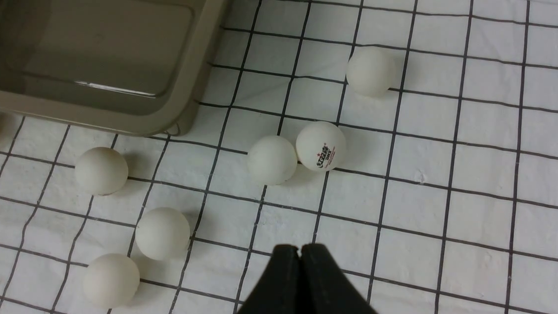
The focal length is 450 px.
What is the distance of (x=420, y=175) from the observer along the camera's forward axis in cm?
35.6

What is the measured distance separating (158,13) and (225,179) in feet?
0.603

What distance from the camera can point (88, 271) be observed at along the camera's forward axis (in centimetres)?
33.3

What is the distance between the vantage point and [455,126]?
14.38 inches

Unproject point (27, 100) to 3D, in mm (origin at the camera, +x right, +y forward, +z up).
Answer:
(-178, 323, 40)

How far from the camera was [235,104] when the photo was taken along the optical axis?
39.8 cm

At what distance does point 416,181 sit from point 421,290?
0.274 feet

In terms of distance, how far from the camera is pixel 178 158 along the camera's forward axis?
387mm

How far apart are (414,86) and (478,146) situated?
0.071 m

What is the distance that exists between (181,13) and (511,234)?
0.344 m

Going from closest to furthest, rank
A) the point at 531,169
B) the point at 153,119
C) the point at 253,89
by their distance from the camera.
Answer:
the point at 153,119 → the point at 531,169 → the point at 253,89

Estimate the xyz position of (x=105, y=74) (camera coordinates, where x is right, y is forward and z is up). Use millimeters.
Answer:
(-161, 422, 77)

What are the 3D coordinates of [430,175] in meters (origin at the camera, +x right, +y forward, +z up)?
(0.119, 0.354, -0.014)

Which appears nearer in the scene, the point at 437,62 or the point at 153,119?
the point at 153,119

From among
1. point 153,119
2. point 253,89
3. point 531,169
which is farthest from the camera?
point 253,89

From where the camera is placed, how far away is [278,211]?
14.19 inches

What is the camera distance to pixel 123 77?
16.47 inches

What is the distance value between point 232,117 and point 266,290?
1.024ft

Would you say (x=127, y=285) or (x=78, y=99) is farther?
(x=78, y=99)

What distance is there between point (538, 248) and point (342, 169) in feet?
0.503

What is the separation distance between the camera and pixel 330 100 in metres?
0.388

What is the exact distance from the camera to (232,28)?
42.5 centimetres

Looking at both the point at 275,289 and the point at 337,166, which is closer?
the point at 275,289
